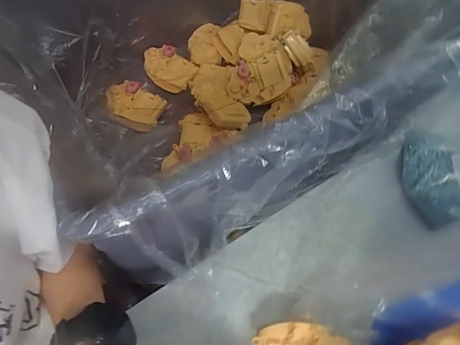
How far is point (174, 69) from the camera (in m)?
0.58
